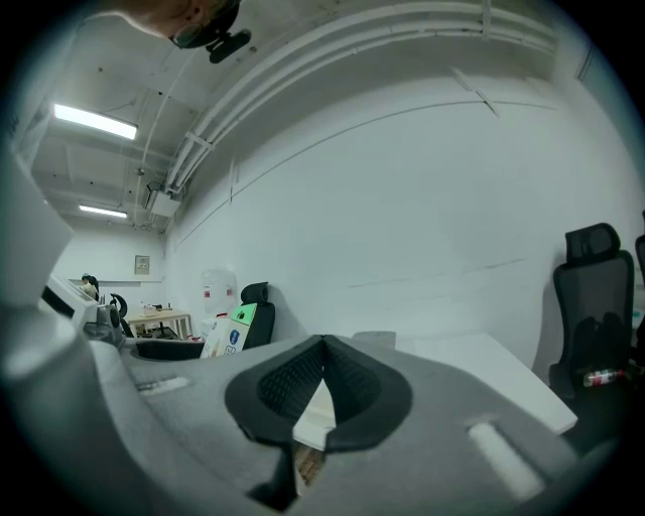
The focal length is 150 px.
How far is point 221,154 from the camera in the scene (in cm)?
192.2

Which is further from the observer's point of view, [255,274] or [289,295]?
[255,274]

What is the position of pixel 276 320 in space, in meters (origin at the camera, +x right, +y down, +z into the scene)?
(-0.360, 0.470, 1.068)

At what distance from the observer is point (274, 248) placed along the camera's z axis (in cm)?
112.0

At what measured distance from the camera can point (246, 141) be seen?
5.159ft

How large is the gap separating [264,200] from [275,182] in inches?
6.96

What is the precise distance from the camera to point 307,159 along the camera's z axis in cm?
105.1

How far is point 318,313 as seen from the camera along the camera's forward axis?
2.989 ft

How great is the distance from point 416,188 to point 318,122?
1020 mm

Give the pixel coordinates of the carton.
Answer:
[230,328]

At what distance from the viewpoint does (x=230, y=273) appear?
1.337m

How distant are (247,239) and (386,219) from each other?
115.7 cm

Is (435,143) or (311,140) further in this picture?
(311,140)

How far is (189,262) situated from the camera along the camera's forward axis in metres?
2.050

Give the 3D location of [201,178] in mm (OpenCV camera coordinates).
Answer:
(-2344, -1513, 2226)

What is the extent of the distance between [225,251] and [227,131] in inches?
52.03

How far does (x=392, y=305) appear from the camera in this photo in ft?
2.377

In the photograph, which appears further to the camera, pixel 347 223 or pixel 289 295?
pixel 289 295
